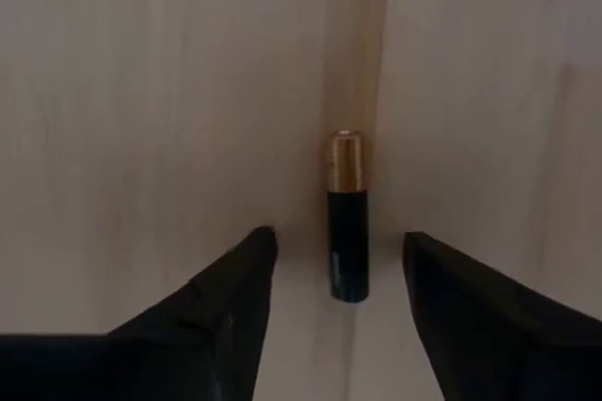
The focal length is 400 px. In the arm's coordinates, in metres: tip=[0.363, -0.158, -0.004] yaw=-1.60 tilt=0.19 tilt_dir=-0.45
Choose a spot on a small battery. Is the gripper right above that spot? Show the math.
Small battery: at (349, 214)
Going straight down, the gripper lands at: (334, 251)
Offset right in the image ≈ 0.002 m
Offset up in the image ≈ 0.013 m
Image right, in the arm's axes = (cos(yaw), sin(yaw)) = (cos(-1.60), sin(-1.60)) = (-0.029, -1.000)
Image up, in the arm's axes = (-sin(yaw), cos(yaw)) = (1.000, -0.029)
Move = offset right × image right + offset up × image up = 0.002 × (-0.029, -1.000) + 0.013 × (1.000, -0.029) = (0.013, -0.002) m
Target = tip + move = (0.363, -0.158) + (0.013, -0.002) = (0.376, -0.160) m
Distance to move = √(0.013² + (-0.002)²) = 0.013 m
Lined up (within 0.02 m)? 0.013 < 0.02, so yes
